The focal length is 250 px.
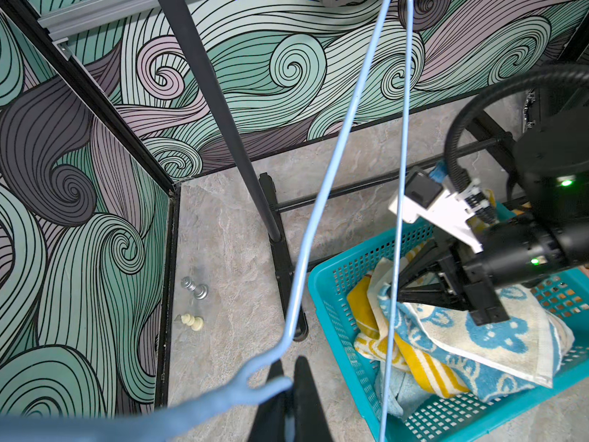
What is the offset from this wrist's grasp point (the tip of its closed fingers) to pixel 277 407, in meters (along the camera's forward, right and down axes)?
(-0.027, -0.003, -0.004)

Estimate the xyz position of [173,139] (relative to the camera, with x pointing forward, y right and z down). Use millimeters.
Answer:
(681, -336, -210)

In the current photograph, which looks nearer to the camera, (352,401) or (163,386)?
(352,401)

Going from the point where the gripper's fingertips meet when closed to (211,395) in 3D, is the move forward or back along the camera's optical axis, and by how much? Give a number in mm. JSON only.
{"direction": "back", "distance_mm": 25}

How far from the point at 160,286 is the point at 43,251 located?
0.29m

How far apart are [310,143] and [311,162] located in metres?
0.09

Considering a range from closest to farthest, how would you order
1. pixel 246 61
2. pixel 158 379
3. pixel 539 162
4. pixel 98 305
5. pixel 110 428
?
pixel 110 428
pixel 539 162
pixel 98 305
pixel 158 379
pixel 246 61

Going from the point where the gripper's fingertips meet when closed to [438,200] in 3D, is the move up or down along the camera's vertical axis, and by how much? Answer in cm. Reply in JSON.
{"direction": "up", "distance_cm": 7.1}

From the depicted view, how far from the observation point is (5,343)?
0.923 feet

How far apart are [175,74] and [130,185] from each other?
0.27m

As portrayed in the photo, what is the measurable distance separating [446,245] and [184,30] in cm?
32.7

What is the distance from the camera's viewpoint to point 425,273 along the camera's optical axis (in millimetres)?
279

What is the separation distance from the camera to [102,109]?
0.56 metres

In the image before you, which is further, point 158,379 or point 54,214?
point 158,379

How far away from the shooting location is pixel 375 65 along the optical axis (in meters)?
0.65

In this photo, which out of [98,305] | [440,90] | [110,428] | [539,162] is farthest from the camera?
[440,90]

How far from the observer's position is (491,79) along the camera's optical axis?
0.74 metres

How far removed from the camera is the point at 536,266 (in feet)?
0.72

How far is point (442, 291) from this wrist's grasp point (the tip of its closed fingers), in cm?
25.4

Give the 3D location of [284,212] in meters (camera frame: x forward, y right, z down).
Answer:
(0.622, -0.027, -0.018)

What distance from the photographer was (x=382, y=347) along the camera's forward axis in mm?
394

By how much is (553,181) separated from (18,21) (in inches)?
29.58

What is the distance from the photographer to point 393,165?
63.6 cm

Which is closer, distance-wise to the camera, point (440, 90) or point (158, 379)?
point (158, 379)

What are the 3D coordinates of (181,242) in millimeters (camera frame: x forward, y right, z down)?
(626, -290, 53)

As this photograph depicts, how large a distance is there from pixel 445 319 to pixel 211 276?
1.494ft

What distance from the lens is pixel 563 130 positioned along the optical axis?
194 mm
